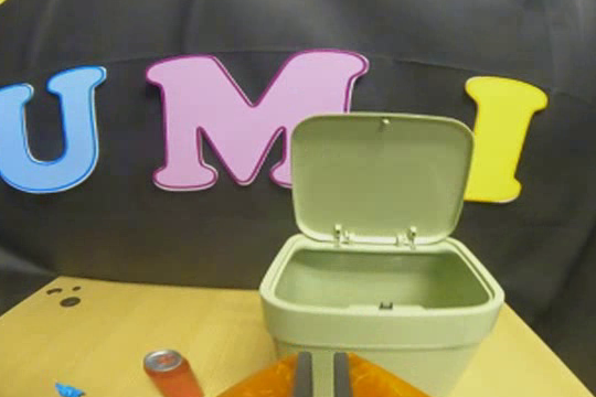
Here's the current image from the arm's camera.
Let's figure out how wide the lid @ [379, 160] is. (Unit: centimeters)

22.3 cm

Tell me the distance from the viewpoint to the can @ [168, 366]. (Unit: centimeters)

40.2 cm

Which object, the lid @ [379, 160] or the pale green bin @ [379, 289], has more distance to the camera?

the pale green bin

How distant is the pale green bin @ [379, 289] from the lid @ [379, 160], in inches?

8.4 in

